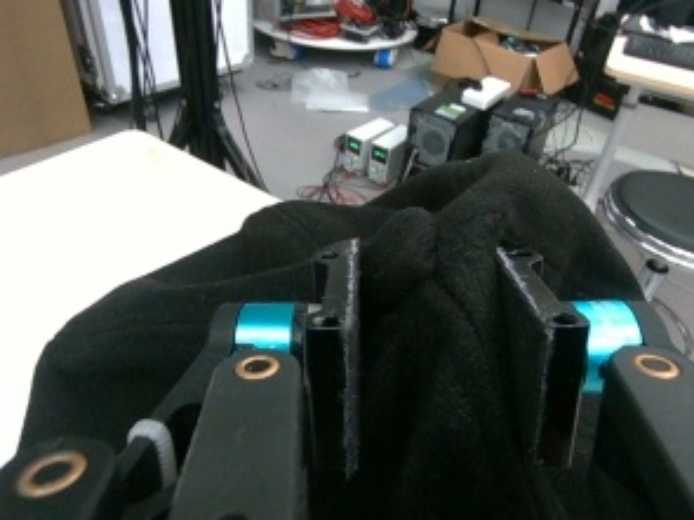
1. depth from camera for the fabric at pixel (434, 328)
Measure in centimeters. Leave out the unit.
9.8
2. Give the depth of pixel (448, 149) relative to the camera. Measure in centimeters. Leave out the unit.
158.1
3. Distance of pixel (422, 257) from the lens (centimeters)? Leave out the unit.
11.4
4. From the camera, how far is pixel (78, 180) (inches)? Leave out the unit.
24.7
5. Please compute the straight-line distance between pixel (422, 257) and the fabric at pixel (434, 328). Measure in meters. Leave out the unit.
0.021
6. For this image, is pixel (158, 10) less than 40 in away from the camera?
No.
